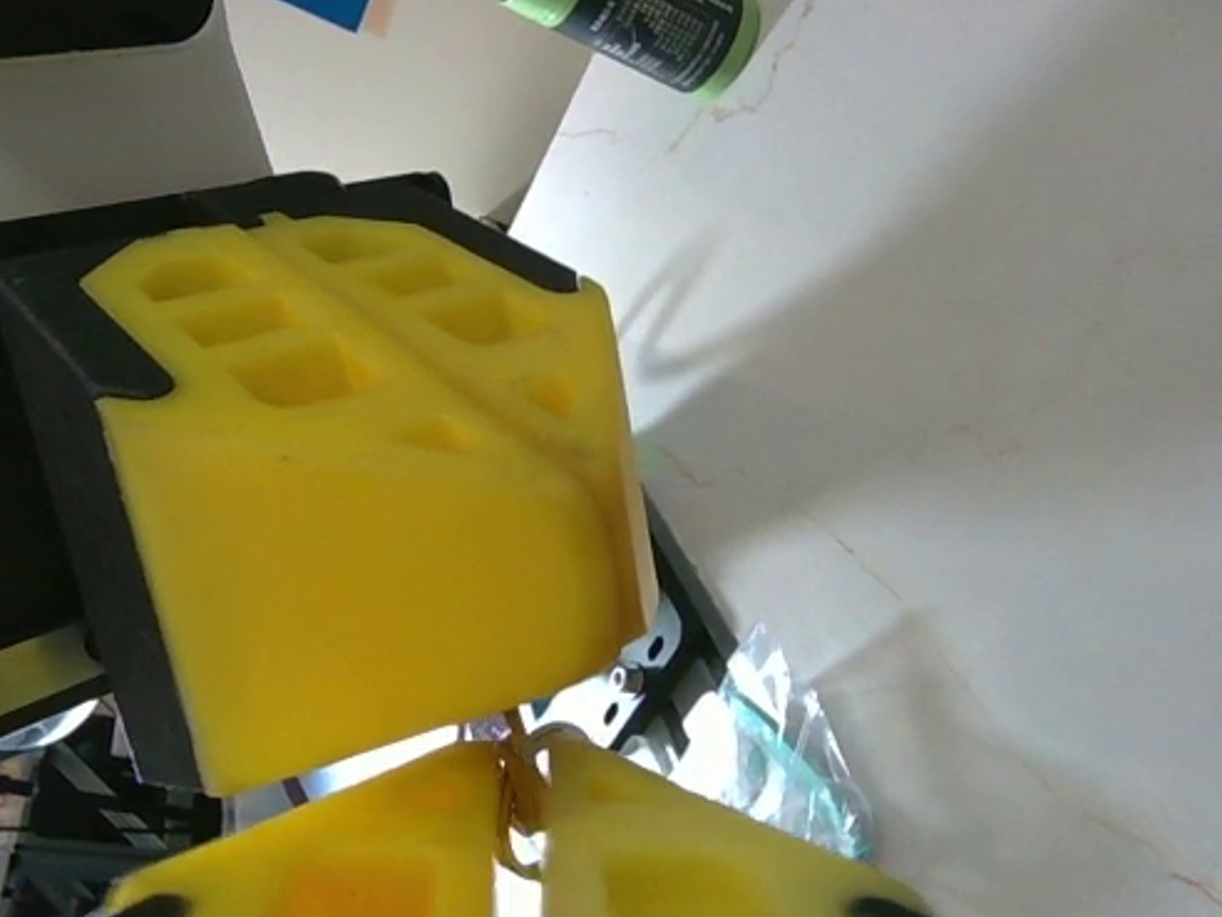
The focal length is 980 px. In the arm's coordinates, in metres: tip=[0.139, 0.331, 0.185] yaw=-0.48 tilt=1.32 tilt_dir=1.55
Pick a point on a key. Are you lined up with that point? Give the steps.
Key: pixel (517, 803)
Spot straight below the gripper: (520, 788)
Error right in the picture: about 0.010 m
Error up in the picture: about -0.004 m
Picture right, in the arm's axes = (cos(yaw), sin(yaw)) = (cos(-0.48), sin(-0.48)) = (0.887, -0.462)
Picture up, in the arm's axes = (-sin(yaw), cos(yaw)) = (0.462, 0.887)
Move = error right * picture right + error up * picture up = 0.010 * (0.887, -0.462) + (-0.004) * (0.462, 0.887) = (0.007, -0.008) m
Goal = tip + move = (0.139, 0.331) + (0.007, -0.008) = (0.146, 0.323) m
Distance to move = sqrt(0.007^2 + (-0.008)^2) = 0.011 m
Lined up (within 0.02 m)? 0.011 < 0.02, so yes
